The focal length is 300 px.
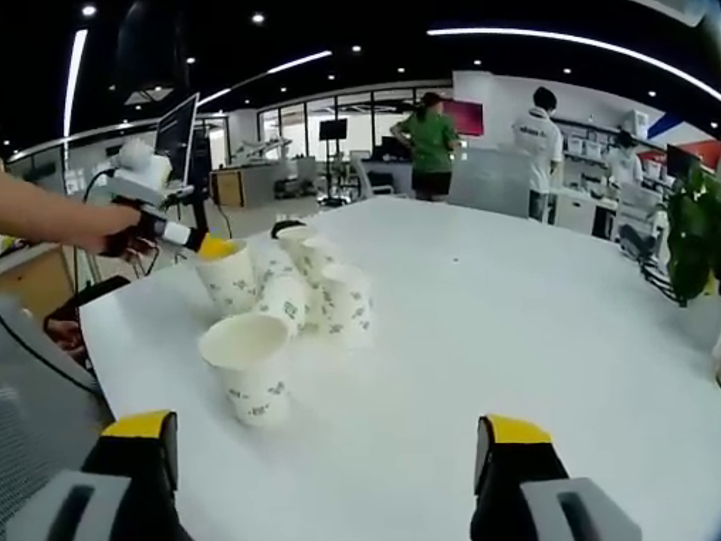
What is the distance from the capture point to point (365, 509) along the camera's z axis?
0.525 feet

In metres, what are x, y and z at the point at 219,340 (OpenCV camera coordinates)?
(-0.113, 0.057, 0.218)

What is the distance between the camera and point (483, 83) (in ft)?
12.30

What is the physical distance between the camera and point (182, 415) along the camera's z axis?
0.729 ft

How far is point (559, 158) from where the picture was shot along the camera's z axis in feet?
5.96

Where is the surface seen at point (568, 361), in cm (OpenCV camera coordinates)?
(26.3, 11.0, 29.3)

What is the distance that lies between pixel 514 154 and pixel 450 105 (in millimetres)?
1531

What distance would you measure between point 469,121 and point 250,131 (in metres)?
4.10

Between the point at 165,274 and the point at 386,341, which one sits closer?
the point at 386,341

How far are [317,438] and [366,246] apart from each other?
49.3 cm

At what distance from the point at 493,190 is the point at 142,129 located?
231.72 inches

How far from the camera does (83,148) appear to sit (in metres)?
3.24

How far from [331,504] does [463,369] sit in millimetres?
197

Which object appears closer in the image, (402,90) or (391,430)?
(391,430)

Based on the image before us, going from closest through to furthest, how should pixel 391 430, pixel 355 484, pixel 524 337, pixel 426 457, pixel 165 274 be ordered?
pixel 355 484 < pixel 426 457 < pixel 391 430 < pixel 524 337 < pixel 165 274

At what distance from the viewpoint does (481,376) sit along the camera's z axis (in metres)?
0.29

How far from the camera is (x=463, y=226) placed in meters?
0.86

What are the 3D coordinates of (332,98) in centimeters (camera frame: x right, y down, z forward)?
(-43.0, -317.0, 483.6)

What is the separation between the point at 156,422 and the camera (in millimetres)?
78

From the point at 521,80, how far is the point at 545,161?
118.49 inches

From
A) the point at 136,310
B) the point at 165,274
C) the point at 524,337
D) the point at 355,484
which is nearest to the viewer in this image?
the point at 355,484

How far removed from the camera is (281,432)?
0.22 m

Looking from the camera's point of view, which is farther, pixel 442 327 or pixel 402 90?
pixel 402 90
